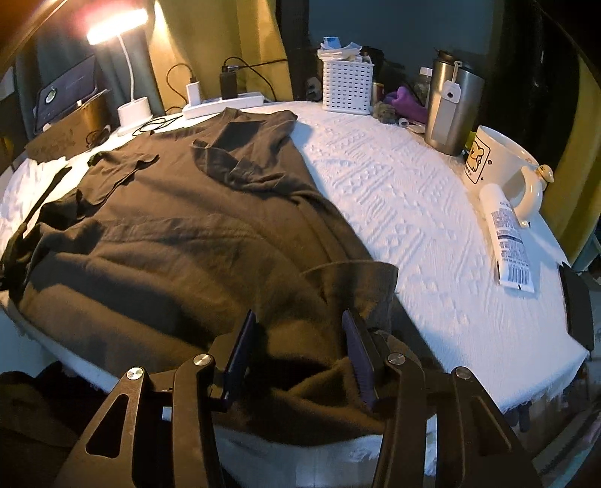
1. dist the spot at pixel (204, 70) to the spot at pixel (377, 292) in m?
~0.596m.
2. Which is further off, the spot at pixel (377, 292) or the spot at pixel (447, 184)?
The spot at pixel (447, 184).
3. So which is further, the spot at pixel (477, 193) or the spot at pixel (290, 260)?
The spot at pixel (477, 193).
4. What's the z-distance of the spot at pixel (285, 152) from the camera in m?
~0.243m.
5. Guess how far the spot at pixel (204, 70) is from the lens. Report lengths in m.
~0.383m.
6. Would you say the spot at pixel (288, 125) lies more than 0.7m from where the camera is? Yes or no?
No.
